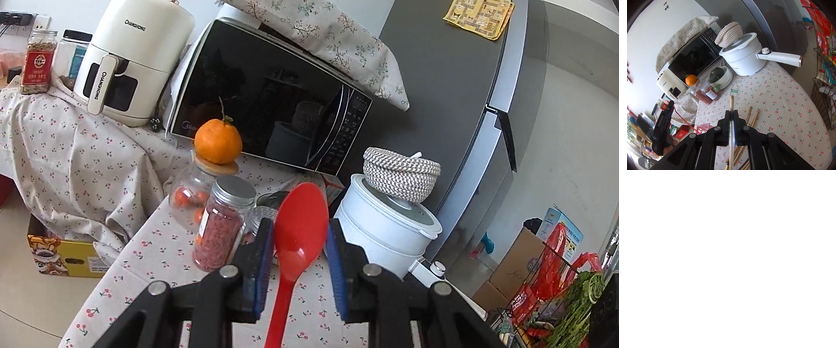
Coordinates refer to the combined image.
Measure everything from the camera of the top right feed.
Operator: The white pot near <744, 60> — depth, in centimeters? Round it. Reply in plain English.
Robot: The range from the camera to the white pot near <744, 60> is 35 cm.
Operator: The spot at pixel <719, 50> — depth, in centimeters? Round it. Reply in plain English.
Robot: The range from the camera to the spot at pixel <719, 50> is 56 cm.
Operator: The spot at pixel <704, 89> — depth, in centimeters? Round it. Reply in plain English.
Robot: The range from the camera to the spot at pixel <704, 89> is 40 cm.
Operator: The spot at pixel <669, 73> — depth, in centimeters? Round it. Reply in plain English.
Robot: The range from the camera to the spot at pixel <669, 73> is 53 cm.
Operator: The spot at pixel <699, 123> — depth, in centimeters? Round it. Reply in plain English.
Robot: The range from the camera to the spot at pixel <699, 123> is 43 cm.
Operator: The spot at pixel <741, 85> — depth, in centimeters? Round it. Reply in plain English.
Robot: The range from the camera to the spot at pixel <741, 85> is 43 cm.
